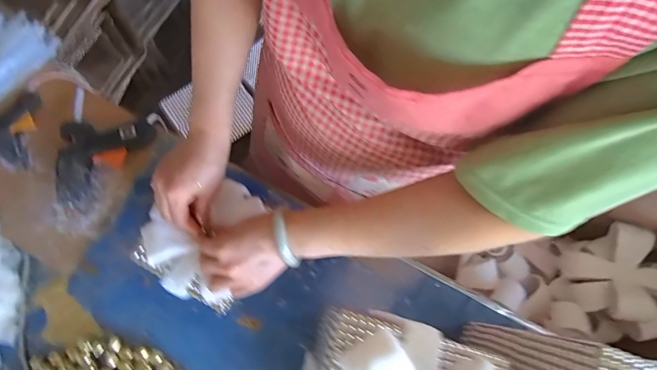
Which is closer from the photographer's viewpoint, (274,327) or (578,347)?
(578,347)

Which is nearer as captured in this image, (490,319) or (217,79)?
(217,79)

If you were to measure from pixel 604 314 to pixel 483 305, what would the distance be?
0.75 metres

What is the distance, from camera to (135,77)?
135.1 centimetres

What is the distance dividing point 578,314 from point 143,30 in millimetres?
1805

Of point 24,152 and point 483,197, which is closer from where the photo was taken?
point 483,197

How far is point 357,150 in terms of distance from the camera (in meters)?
0.40

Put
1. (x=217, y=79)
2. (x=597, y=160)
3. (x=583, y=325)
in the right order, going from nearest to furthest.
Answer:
(x=597, y=160) → (x=217, y=79) → (x=583, y=325)

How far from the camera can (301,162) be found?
1.696ft

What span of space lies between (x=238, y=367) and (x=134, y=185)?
38.3cm

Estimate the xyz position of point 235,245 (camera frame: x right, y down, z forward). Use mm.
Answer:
(-105, 68, 390)

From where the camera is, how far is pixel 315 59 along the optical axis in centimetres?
34.3

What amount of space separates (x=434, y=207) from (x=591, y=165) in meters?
0.13

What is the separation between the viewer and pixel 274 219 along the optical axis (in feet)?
1.32

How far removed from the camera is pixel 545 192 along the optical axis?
271 mm

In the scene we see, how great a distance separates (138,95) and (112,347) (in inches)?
44.56

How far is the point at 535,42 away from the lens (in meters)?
0.19

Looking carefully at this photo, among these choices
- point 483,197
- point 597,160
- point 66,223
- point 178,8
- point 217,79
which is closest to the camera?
point 597,160

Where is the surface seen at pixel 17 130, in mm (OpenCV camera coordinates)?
(-611, -107, 650)

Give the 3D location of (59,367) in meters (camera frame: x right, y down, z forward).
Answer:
(-0.462, 0.313, 0.557)

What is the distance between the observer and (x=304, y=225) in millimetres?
384

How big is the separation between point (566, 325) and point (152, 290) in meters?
1.18

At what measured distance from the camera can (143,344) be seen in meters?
0.58
